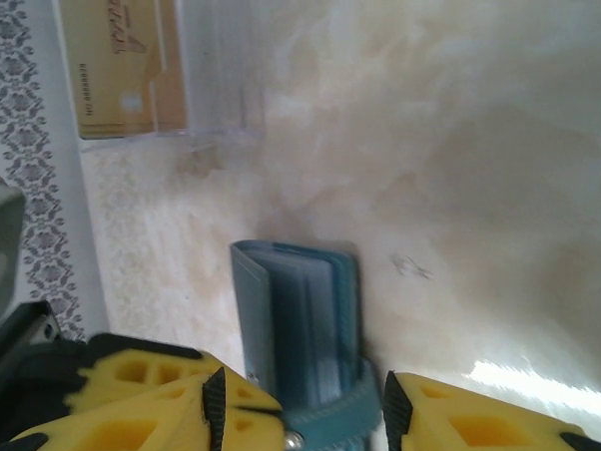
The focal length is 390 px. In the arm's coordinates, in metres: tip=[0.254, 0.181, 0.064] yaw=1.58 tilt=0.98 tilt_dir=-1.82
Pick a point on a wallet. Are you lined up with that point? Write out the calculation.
Wallet: pixel (296, 291)
Spot straight below the gripper: (443, 331)
Offset right in the picture ≈ -0.058 m
Offset up in the picture ≈ 0.001 m
Picture right, in the arm's axes = (cos(yaw), sin(yaw)) = (cos(1.58), sin(1.58)) = (-0.009, 1.000)
Picture up, in the arm's axes = (-sin(yaw), cos(yaw)) = (-1.000, -0.009)
Move = offset right · picture right + offset up · picture up = -0.058 · (-0.009, 1.000) + 0.001 · (-1.000, -0.009) = (0.000, -0.058) m
New position = tip + move = (0.254, 0.181) + (0.000, -0.058) = (0.254, 0.123) m
Distance to move = √(0.000² + (-0.058)²) = 0.058 m
Lined up (within 0.02 m)? 0.058 ≥ 0.02, so no
